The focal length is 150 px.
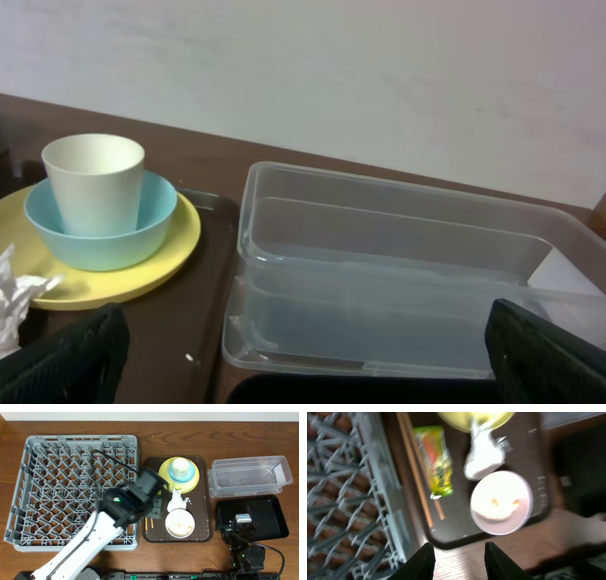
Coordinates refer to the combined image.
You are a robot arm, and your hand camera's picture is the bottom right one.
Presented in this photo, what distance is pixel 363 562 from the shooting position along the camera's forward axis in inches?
11.26

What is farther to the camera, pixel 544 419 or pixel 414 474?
pixel 544 419

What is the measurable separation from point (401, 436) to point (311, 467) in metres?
0.159

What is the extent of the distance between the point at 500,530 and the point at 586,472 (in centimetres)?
22.8

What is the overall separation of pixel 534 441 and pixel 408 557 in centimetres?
35.5

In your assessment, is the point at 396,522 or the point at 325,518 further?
the point at 325,518

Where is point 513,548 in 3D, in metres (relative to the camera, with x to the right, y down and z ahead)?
(0.128, 0.118, 0.344)

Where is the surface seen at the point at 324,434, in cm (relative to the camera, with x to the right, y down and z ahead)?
(-22.7, -10.6, 25.6)

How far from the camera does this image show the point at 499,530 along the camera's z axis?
0.301m

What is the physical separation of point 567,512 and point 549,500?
60mm

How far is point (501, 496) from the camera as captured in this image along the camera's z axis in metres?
0.315

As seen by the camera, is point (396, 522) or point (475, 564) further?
point (475, 564)

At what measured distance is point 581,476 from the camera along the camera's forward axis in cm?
32.3

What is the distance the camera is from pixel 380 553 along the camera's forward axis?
290 millimetres

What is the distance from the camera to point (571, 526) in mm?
364

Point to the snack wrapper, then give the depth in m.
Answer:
(434, 461), 0.297 m

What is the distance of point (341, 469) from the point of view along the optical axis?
26.1 cm

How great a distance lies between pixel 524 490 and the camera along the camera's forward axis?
30.0 cm
